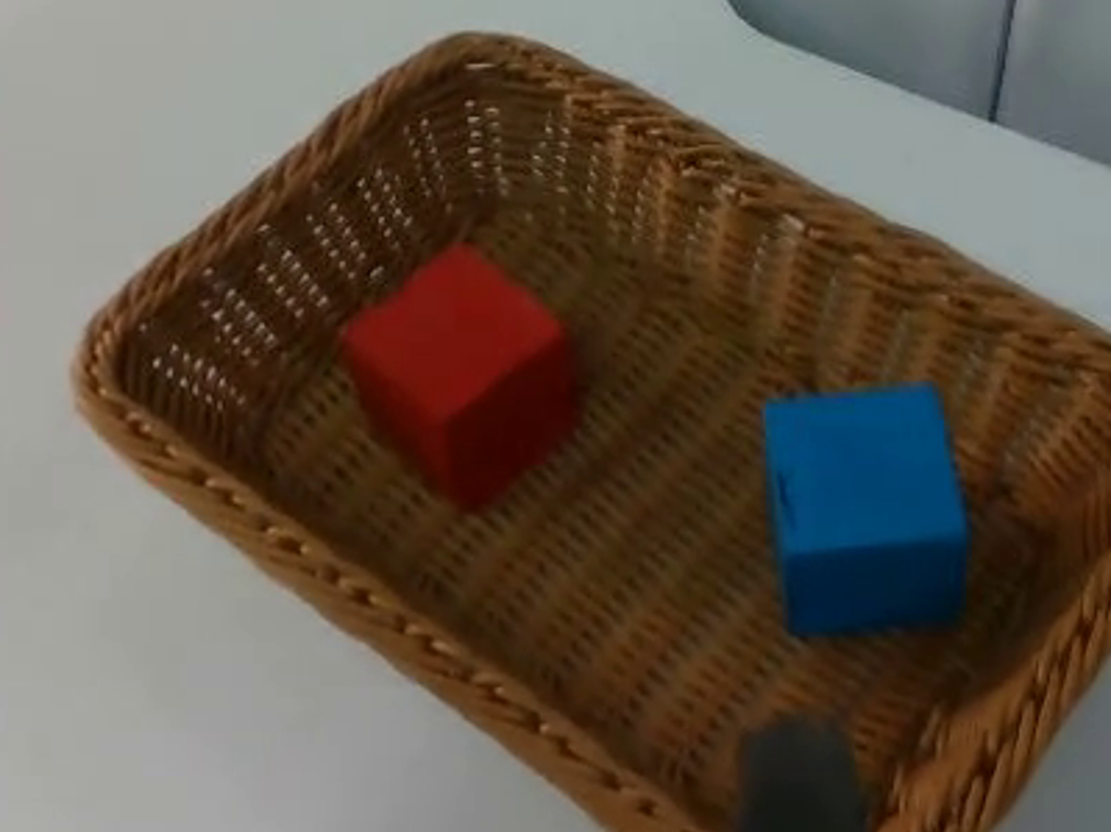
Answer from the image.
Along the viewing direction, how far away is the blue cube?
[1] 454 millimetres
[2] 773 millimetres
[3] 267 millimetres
1
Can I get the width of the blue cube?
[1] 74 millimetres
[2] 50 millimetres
2
